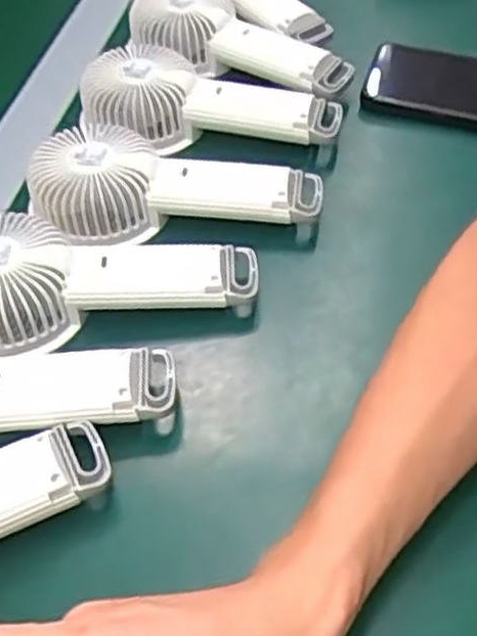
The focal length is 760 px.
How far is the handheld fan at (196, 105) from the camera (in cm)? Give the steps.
Edges: (88, 65), (335, 143)
Real size ≈ 17.9 cm
Apparent size = √((335 − 88)² + (143 − 65)²) = 259 px
Depth = focal length × real size / apparent size = 760 × 17.9 / 259 = 52.5 cm
